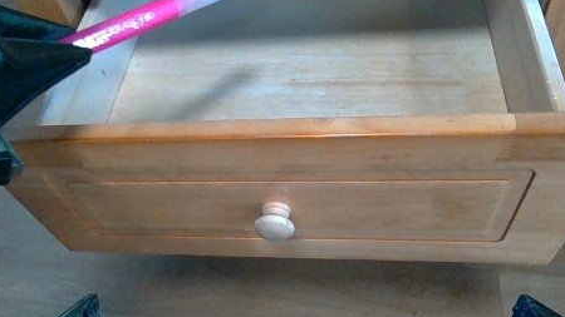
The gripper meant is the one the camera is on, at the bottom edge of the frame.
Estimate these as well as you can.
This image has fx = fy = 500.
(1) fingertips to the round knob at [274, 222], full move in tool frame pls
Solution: right: 0.3 centimeters, then down: 9.4 centimeters, then forward: 17.4 centimeters
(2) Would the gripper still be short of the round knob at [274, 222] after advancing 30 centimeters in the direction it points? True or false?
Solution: false
